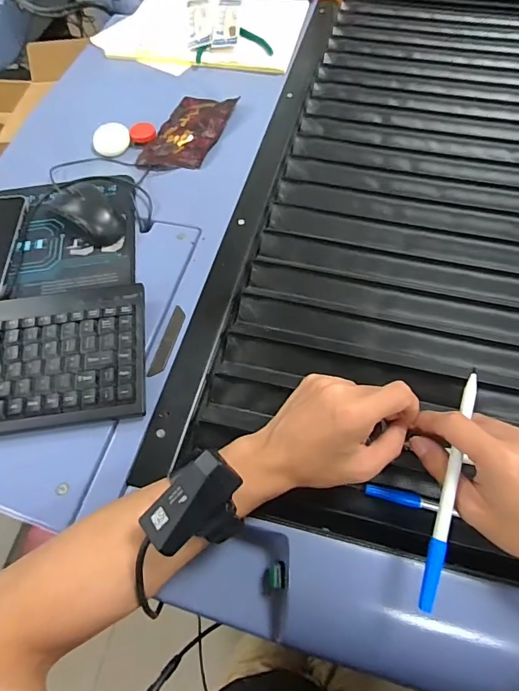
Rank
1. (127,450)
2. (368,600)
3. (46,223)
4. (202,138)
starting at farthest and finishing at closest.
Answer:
(202,138), (46,223), (127,450), (368,600)

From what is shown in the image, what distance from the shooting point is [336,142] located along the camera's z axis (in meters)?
0.620

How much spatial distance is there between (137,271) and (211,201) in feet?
0.471

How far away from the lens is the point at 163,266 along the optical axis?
0.505 meters

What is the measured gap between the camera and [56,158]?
64.2cm

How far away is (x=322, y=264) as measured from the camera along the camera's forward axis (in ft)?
1.694

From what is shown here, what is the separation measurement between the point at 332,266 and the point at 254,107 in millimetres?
314

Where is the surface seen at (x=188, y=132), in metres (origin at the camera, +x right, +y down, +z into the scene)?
(-0.102, -0.308, 0.622)

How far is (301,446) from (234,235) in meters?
0.303

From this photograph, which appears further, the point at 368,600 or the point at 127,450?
the point at 127,450

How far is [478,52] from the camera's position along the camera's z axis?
756mm

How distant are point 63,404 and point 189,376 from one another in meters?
0.120

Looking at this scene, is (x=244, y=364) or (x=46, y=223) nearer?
(x=244, y=364)

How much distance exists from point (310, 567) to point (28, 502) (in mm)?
245

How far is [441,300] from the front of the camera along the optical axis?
504mm

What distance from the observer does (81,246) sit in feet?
1.727

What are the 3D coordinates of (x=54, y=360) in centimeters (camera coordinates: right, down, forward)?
(-19.9, 1.5, 42.1)

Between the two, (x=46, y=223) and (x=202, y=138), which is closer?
(x=46, y=223)

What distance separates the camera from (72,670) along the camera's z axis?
3.538 ft

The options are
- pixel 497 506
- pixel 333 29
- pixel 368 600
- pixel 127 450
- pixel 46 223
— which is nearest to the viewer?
pixel 497 506

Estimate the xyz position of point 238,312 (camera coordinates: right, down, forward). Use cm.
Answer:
(-2.3, -3.7, 48.1)

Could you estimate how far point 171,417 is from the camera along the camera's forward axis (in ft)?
1.351

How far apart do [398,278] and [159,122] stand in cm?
45.3
